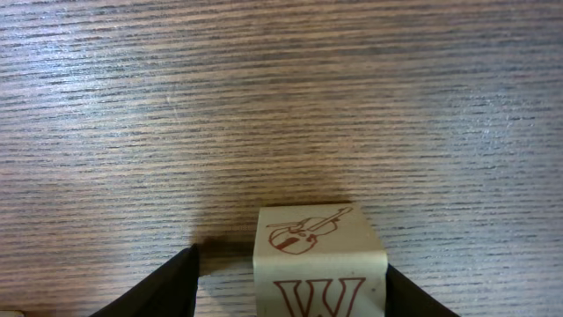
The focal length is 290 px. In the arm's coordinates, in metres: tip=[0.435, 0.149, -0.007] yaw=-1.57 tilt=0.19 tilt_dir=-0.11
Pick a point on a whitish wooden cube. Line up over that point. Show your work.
Whitish wooden cube: pixel (319, 252)
Spot straight below the gripper: (278, 262)
Gap right in the image ≈ 0.010 m
Gap up in the image ≈ 0.017 m
Image right, in the arm's axes = (cos(yaw), sin(yaw)) = (cos(-1.57), sin(-1.57)) = (0.001, -1.000)
Image up, in the arm's axes = (-sin(yaw), cos(yaw)) = (1.000, 0.001)
Move = gap right × image right + gap up × image up = 0.010 × (0.001, -1.000) + 0.017 × (1.000, 0.001) = (0.017, -0.010) m
Goal = tip + move = (0.435, 0.149) + (0.017, -0.010) = (0.452, 0.139) m
Distance to move = √(0.017² + (-0.010)²) = 0.01972 m
Lined up to begin with (within 0.02 m)? 0.01972 < 0.02, so yes
